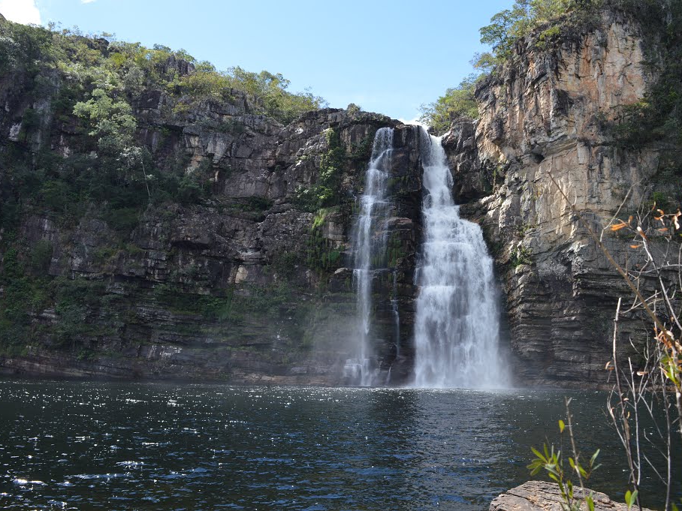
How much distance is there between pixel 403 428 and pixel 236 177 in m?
33.2

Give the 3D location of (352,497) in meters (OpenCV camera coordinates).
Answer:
(0.22, 4.52, 9.72)

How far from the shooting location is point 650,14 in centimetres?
3412

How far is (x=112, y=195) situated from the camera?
137ft

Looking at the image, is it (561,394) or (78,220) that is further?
(78,220)

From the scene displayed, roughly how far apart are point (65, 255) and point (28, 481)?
3161 cm

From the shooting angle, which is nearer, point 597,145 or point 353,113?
point 597,145

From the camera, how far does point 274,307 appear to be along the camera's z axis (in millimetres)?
36885

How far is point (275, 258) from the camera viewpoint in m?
38.9

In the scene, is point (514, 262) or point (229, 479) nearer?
point (229, 479)

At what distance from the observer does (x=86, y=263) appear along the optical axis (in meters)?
37.9

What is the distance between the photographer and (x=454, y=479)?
427 inches

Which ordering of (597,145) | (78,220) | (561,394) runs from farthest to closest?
(78,220) → (597,145) → (561,394)

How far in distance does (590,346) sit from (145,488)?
27149 millimetres

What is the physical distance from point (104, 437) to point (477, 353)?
79.7 feet

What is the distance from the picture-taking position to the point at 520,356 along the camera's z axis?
32.0m

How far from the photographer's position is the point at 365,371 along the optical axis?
33.5 metres

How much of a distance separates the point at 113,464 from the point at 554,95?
3230cm

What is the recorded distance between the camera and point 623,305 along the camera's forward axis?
2890 cm

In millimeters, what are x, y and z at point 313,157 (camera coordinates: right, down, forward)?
(-2267, -8188, 43336)

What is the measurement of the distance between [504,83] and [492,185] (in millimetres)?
7357

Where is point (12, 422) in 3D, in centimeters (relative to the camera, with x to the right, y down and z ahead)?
(-992, 506, 1593)

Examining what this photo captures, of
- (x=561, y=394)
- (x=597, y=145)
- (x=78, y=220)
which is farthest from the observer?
(x=78, y=220)
